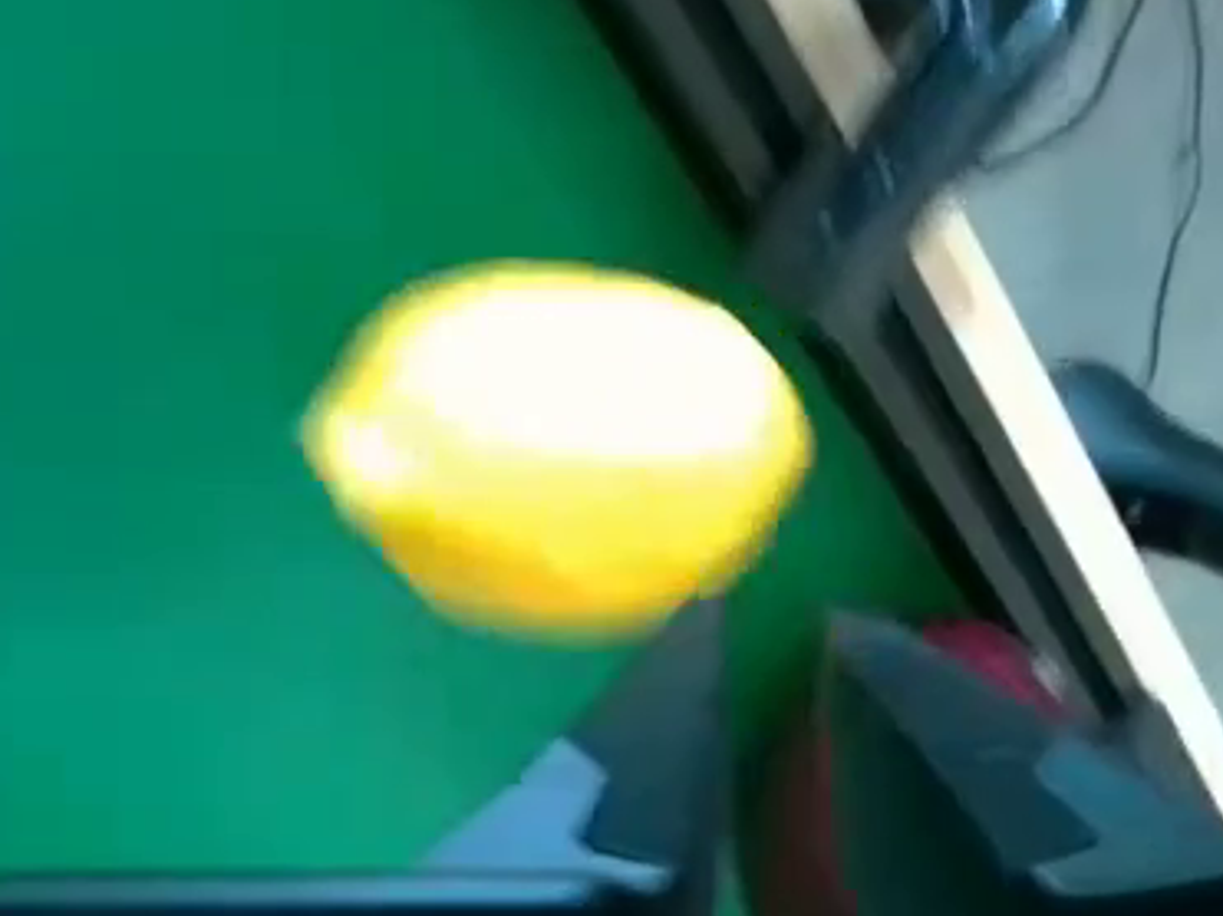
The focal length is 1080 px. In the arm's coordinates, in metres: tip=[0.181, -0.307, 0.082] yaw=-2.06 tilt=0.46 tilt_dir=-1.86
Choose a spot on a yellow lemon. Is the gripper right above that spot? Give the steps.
Yellow lemon: at (555, 429)
Going straight down, the gripper lands at: (632, 535)
Error right in the picture ≈ -0.009 m
Error up in the picture ≈ 0.015 m
Picture right, in the arm's axes = (cos(yaw), sin(yaw)) = (cos(-2.06), sin(-2.06)) = (-0.470, -0.883)
Picture up, in the arm's axes = (-sin(yaw), cos(yaw)) = (0.883, -0.470)
Move = error right × picture right + error up × picture up = -0.009 × (-0.470, -0.883) + 0.015 × (0.883, -0.470) = (0.017, 0.001) m
Target = tip + move = (0.181, -0.307) + (0.017, 0.001) = (0.198, -0.306) m
Distance to move = √(0.017² + 0.001²) = 0.017 m
Lined up (within 0.02 m)? 0.017 < 0.02, so yes
